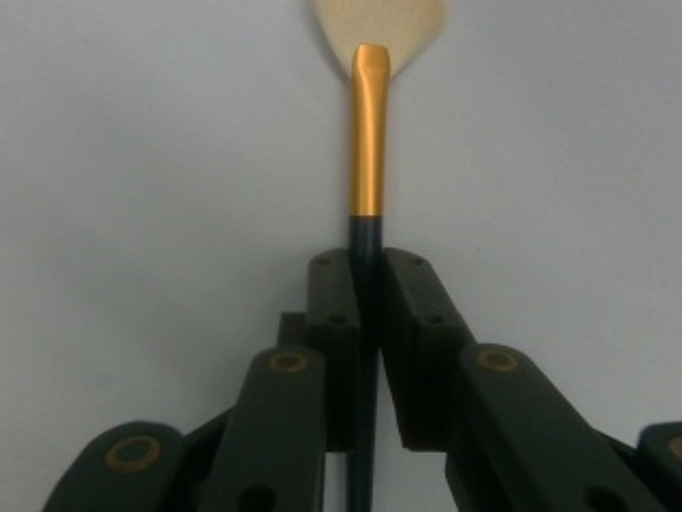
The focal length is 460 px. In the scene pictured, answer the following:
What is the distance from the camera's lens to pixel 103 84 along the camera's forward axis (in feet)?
0.316

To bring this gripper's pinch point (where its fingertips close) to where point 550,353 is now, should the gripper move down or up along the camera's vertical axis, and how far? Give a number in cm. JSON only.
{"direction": "down", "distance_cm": 1.8}

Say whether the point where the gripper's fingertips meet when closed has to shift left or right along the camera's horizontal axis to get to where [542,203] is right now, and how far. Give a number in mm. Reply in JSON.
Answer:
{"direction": "right", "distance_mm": 44}

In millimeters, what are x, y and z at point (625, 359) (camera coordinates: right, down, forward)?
(73, 27, 122)

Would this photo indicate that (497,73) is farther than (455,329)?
Yes

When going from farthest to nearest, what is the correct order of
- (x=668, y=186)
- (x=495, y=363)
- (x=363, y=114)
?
(x=668, y=186), (x=363, y=114), (x=495, y=363)

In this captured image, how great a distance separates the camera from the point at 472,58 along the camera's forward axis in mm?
106

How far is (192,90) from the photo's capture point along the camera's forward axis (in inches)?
3.90

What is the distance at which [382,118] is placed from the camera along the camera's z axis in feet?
0.307

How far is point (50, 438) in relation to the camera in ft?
0.348

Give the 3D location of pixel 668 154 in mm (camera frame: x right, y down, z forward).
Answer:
(79, -25, 115)

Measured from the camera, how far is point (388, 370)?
8.6 cm

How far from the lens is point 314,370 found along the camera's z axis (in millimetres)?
63

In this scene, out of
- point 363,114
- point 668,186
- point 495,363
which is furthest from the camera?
point 668,186

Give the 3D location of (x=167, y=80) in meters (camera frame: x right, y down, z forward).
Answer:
(-0.037, -0.038, 0.098)

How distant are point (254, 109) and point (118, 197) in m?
0.036

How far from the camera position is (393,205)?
0.107 meters

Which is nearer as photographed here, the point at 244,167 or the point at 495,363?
the point at 495,363

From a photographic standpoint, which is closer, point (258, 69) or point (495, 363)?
point (495, 363)

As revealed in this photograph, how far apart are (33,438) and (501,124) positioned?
0.132 metres

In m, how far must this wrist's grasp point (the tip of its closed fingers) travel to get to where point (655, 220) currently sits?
0.076

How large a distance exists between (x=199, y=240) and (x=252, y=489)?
0.227 ft

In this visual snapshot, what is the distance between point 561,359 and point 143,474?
105 mm

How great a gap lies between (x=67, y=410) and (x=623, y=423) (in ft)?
0.460

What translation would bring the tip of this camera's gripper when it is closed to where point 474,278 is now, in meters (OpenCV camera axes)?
(0.028, -0.001, 0.001)

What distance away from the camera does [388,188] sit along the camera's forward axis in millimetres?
107

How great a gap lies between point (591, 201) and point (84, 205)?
0.118 metres
